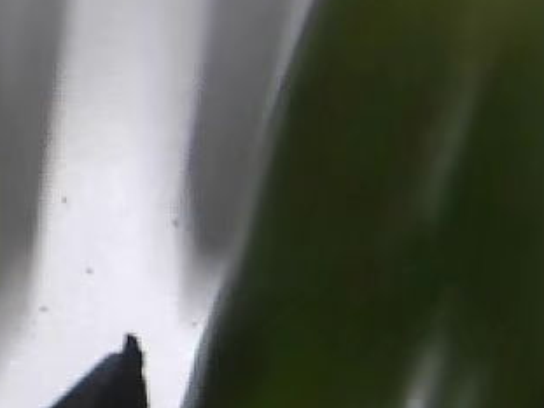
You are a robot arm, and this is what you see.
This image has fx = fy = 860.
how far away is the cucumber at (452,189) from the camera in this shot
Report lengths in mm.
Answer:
Around 94 mm.
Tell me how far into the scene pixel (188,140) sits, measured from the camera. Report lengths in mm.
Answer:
Around 141 mm.
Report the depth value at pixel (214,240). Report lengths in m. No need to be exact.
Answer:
Around 0.15 m.
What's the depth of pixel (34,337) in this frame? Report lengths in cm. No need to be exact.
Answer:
Around 17 cm.
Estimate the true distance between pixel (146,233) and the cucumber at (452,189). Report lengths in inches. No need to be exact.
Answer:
Around 3 in.
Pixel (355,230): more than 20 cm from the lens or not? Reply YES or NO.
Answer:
NO.
